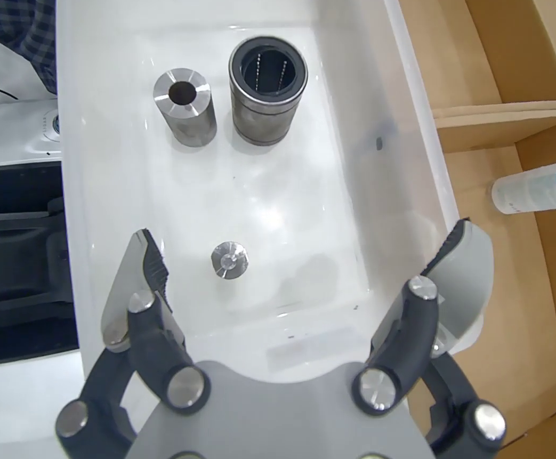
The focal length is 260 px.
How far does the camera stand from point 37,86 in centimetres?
49.0

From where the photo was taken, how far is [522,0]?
0.213 metres

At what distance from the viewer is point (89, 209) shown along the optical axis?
12.5 cm

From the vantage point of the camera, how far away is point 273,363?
8.55 inches

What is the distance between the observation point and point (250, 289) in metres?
0.219

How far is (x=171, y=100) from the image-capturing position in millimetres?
169

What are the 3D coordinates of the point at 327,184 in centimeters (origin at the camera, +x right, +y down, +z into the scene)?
(4.3, -4.1, 23.2)

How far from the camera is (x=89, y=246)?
0.395 feet

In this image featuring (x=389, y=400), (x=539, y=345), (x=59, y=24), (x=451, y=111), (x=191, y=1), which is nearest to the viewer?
(x=389, y=400)

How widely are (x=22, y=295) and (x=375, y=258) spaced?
0.610 meters

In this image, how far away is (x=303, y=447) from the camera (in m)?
0.051

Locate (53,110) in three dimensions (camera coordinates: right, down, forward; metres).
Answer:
(-0.391, -0.205, 0.427)

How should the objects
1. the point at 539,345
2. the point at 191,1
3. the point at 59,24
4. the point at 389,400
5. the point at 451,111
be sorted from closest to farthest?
1. the point at 389,400
2. the point at 59,24
3. the point at 451,111
4. the point at 191,1
5. the point at 539,345

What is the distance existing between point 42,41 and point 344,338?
534 mm

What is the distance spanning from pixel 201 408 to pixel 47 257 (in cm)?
59.3

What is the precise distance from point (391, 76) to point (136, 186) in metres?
0.204

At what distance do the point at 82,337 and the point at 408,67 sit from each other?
22.0 cm

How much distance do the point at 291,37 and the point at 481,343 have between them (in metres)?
0.361

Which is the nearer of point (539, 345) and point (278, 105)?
point (278, 105)

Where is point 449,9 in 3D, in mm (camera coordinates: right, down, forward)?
(204, -264, 263)

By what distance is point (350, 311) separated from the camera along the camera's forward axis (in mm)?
228

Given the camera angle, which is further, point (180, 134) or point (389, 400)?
point (180, 134)

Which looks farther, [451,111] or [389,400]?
[451,111]
